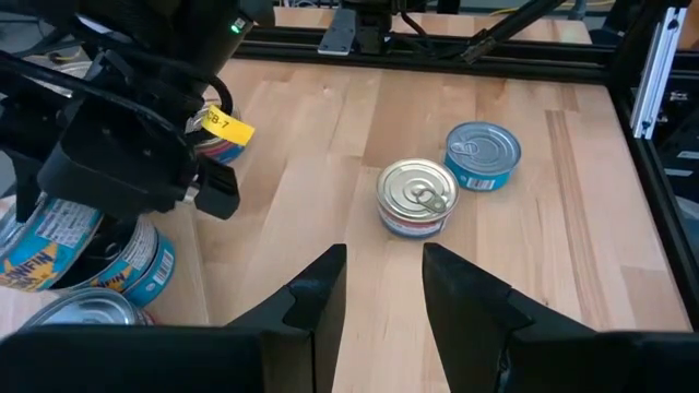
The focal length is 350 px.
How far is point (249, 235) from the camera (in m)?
0.394
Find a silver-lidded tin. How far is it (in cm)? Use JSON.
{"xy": [416, 186], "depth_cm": 37.1}
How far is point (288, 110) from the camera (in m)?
0.510
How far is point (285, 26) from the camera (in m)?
0.613
